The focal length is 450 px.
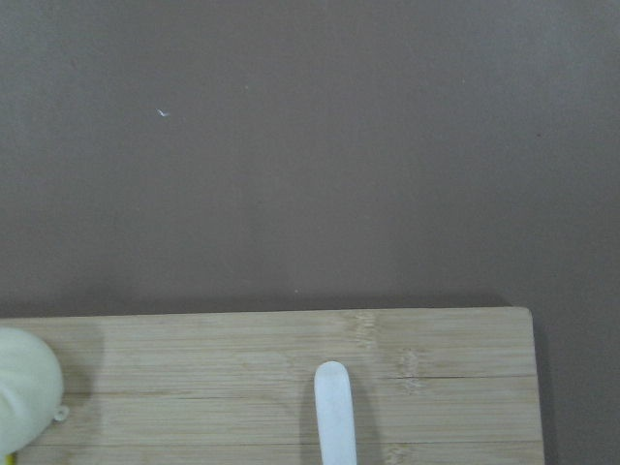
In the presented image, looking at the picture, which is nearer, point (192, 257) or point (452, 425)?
point (452, 425)

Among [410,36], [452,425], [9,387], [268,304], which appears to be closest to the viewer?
[9,387]

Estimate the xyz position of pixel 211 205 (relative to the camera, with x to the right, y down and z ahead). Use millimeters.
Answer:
(-57, -17, 260)

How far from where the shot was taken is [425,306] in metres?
0.247

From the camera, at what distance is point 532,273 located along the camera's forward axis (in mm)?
247

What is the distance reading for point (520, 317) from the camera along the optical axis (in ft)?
0.752

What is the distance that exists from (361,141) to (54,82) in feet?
0.629

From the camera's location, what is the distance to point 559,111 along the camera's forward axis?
26.1 cm

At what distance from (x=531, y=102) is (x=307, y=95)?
0.131 m

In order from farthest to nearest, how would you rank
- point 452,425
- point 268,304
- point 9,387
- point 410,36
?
point 410,36 > point 268,304 > point 452,425 > point 9,387

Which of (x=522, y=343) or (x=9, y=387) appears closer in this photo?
(x=9, y=387)

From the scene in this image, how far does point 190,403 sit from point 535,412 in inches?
6.74

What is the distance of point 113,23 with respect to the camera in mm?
281

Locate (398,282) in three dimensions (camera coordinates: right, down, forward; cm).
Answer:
(4.9, 2.6, 24.9)

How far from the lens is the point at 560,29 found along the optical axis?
27.0cm

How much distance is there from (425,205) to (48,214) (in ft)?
0.717

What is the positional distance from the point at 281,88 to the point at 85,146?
12.2 cm

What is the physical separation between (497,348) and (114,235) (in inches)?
8.54

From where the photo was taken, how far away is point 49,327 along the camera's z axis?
23.6cm

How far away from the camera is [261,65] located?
0.273 m

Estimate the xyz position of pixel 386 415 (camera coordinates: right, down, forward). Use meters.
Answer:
(0.037, 0.089, 0.222)

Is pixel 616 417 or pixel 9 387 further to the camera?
pixel 616 417

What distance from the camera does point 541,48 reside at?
0.268 meters
